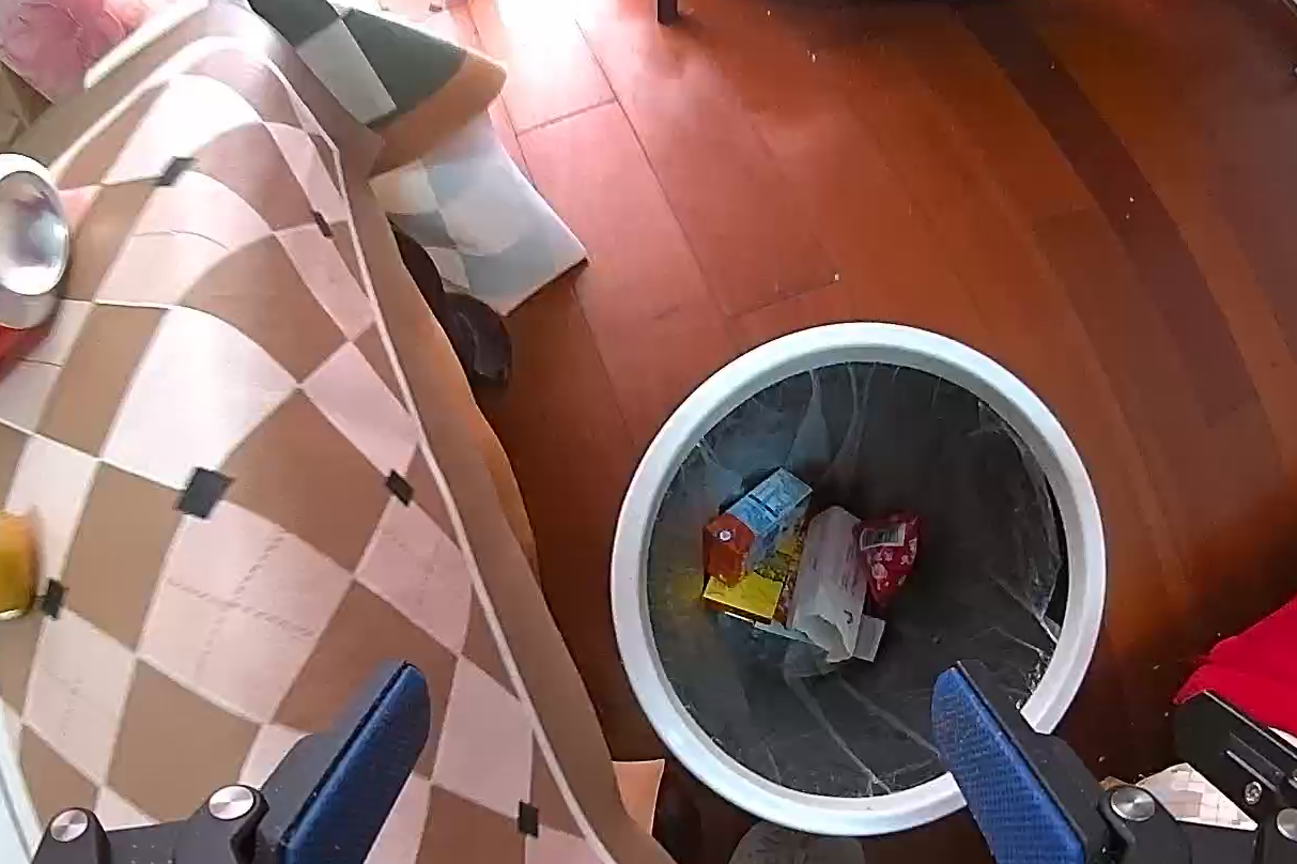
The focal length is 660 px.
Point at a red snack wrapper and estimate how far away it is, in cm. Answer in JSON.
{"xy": [891, 552], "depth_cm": 45.8}
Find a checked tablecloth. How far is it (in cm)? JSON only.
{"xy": [245, 418], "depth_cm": 14.9}
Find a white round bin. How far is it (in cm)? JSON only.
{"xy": [1083, 525], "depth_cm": 28.5}
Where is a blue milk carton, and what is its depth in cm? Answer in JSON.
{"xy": [757, 520], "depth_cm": 47.2}
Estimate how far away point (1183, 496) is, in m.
0.55
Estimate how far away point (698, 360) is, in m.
0.59
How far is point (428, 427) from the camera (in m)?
0.26
